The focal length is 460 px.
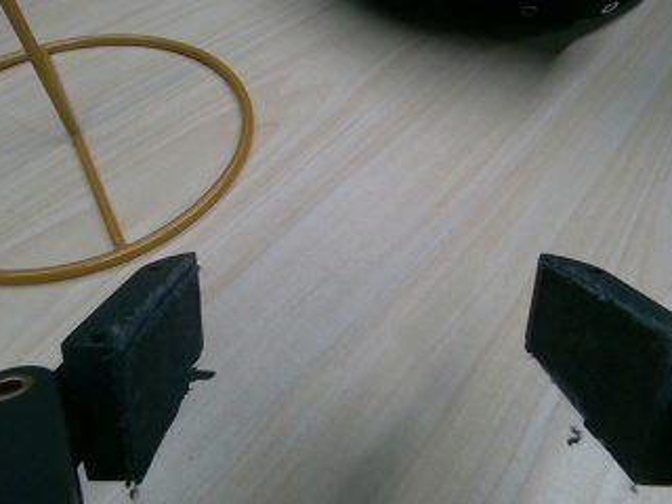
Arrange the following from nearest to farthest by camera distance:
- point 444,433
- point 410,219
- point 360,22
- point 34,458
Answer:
1. point 34,458
2. point 444,433
3. point 410,219
4. point 360,22

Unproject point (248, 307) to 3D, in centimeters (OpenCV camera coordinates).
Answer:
(-3.1, 2.0, 16.1)

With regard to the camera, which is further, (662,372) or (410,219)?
(410,219)

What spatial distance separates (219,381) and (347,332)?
4.5 centimetres

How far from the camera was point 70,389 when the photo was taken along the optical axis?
0.211 ft

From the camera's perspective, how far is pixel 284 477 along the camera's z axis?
130mm

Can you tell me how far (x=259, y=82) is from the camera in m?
0.234

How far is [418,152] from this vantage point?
20.8 cm

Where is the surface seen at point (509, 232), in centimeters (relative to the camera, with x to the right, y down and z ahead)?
(6.9, -0.8, 18.3)

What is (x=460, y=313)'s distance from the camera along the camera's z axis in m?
0.162

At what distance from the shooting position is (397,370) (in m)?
0.149

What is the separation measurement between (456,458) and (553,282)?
7.0 cm

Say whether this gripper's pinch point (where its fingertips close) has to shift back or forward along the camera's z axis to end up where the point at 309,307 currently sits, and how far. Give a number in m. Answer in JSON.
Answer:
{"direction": "forward", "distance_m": 0.048}

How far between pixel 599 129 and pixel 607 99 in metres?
0.026

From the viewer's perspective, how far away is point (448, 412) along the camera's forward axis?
142mm

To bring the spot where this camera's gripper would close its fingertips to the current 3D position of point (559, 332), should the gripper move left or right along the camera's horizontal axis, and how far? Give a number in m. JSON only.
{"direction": "right", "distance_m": 0.037}

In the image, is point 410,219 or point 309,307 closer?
point 309,307

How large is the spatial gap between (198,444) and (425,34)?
0.243 meters

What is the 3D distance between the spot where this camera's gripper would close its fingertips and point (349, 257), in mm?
61

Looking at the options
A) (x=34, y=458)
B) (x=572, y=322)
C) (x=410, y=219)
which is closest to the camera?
(x=34, y=458)

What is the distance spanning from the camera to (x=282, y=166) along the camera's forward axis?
200 mm

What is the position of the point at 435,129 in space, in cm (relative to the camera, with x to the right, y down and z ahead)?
(4.7, -5.8, 21.8)

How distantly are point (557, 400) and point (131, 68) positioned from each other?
9.76 inches

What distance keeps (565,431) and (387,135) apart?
0.140 metres

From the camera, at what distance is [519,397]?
0.145 m

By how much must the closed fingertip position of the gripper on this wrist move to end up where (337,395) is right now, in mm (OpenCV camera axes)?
(-7, 38, 30)

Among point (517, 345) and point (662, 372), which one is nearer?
point (662, 372)
